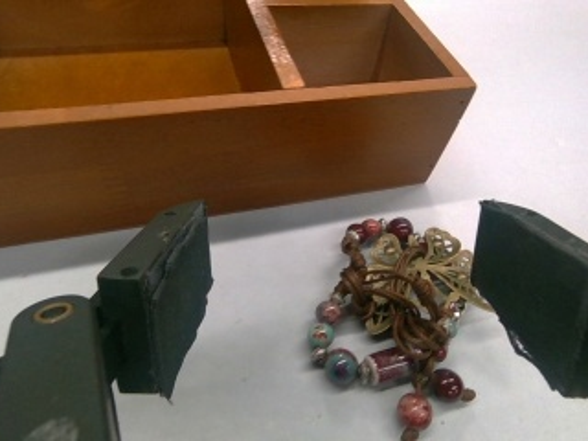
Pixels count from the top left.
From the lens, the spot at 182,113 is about 114 mm away.
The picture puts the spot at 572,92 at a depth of 237 mm.
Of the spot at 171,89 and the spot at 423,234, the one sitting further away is the spot at 171,89.
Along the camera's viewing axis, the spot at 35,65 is 198 mm out.
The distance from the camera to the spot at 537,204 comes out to 174 mm.
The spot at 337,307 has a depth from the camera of 125 mm.
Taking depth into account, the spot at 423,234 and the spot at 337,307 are 55 mm apart.
